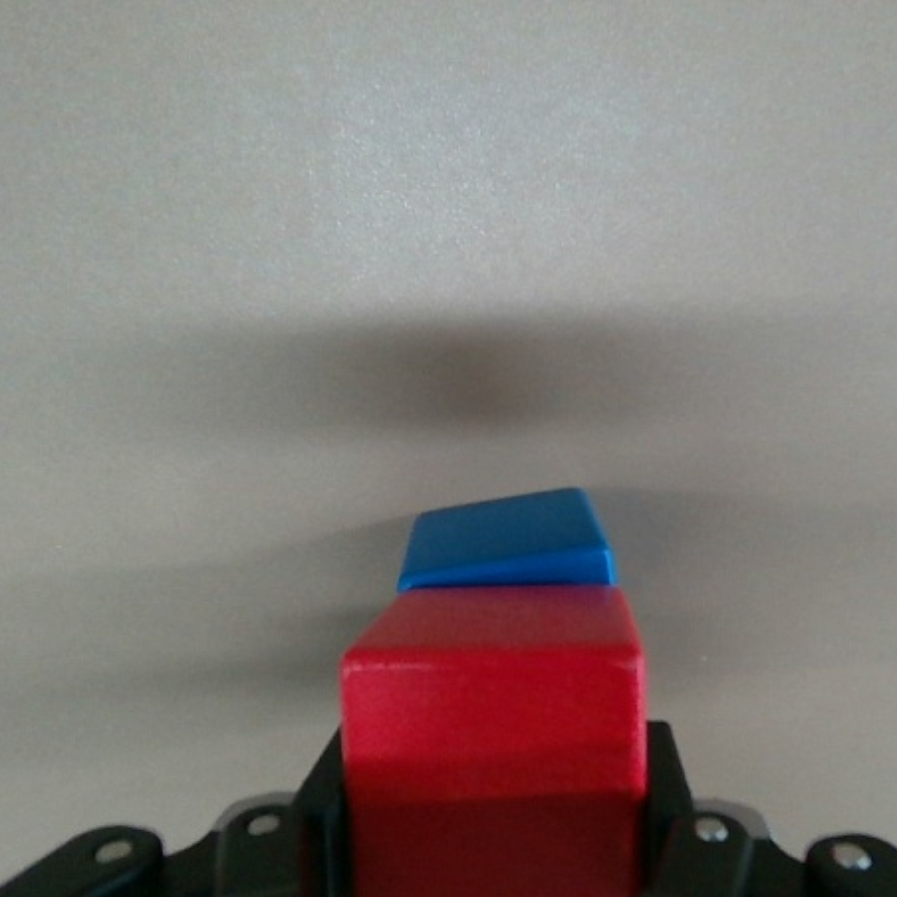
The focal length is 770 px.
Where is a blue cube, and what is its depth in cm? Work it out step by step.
Position in the image: (512, 538)
Endpoints: (410, 543), (606, 536)
Apparent span = √((606 - 410)² + (543 - 536)²) = 196 px
True span ≈ 5.0 cm
Depth = focal length × true span / apparent span = 770 × 5.0 / 196 = 19.6 cm
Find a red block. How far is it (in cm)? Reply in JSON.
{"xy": [495, 776], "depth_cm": 12.8}
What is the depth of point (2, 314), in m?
0.193
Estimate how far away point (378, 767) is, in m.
0.127
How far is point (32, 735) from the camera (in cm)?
22.3
